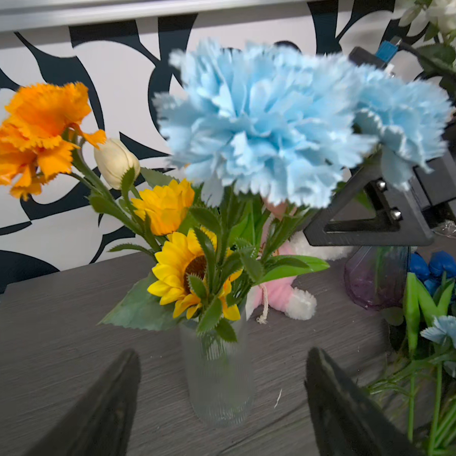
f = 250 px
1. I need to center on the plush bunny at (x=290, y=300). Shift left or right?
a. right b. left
a
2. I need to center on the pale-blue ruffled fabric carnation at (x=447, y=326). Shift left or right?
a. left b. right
b
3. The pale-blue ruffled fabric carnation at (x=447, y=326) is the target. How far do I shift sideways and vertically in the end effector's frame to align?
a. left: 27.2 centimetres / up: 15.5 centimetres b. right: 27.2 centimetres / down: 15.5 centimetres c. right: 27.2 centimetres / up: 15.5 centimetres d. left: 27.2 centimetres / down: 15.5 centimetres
b
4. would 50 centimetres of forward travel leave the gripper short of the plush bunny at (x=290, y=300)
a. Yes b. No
b
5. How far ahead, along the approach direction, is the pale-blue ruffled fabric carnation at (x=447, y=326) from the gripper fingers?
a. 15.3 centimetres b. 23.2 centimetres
a
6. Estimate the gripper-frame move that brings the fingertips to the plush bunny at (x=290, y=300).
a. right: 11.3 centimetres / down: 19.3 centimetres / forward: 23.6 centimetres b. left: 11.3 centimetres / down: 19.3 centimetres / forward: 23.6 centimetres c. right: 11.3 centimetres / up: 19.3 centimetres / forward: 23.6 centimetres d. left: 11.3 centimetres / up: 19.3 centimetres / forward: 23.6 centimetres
a
